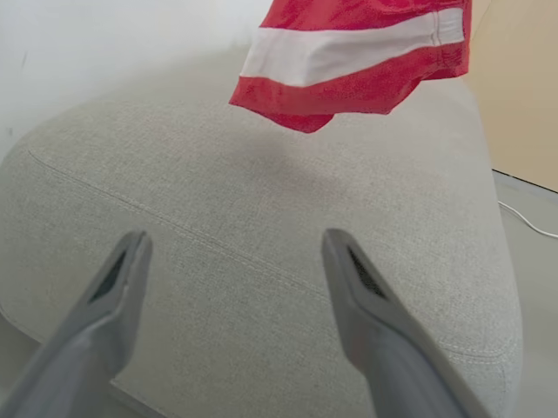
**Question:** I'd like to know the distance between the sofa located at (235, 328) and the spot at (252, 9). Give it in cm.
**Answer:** 105 centimeters.

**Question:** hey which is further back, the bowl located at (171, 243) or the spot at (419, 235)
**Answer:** Not visible.

